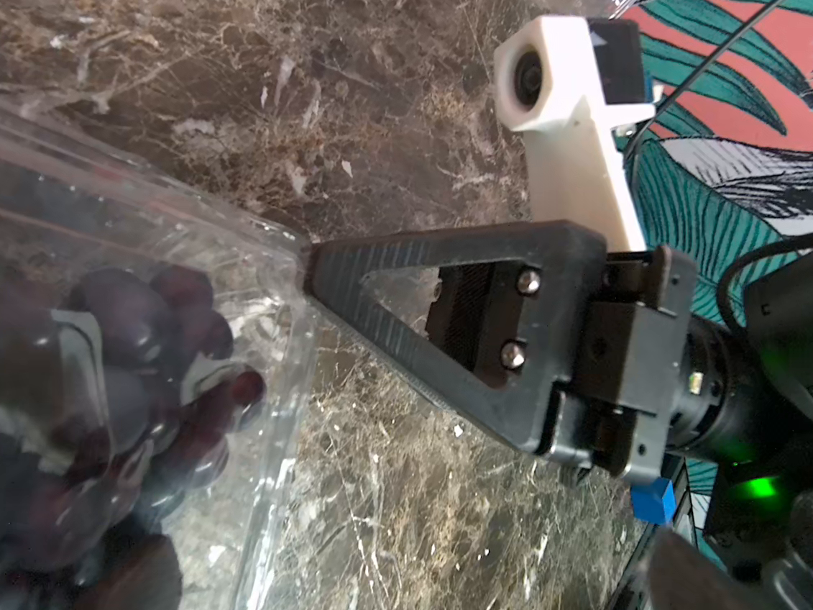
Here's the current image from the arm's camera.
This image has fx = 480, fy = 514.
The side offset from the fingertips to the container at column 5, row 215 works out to 11.9 cm to the left.
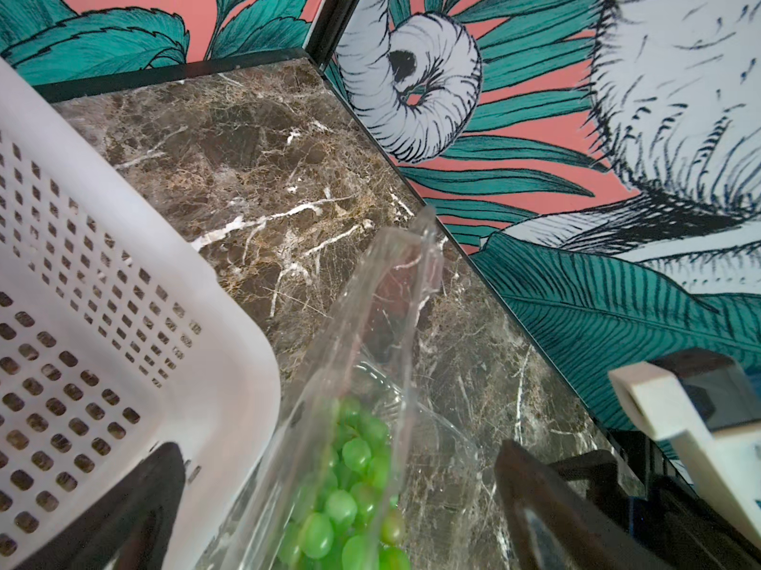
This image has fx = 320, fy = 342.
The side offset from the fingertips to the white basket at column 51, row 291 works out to 16.6 cm to the left.
